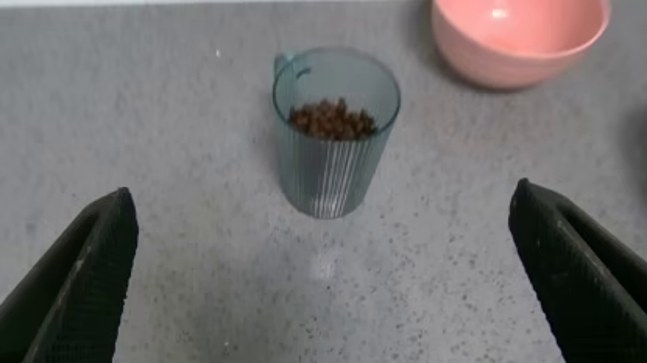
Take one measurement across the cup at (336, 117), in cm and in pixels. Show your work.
Physical size ≈ 12.5 cm
Edges: (336, 49), (336, 217)
Size in pixels = 217 - 49 = 168 px
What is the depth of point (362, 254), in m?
0.392
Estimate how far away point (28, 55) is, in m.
0.504
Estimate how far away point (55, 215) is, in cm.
41.0
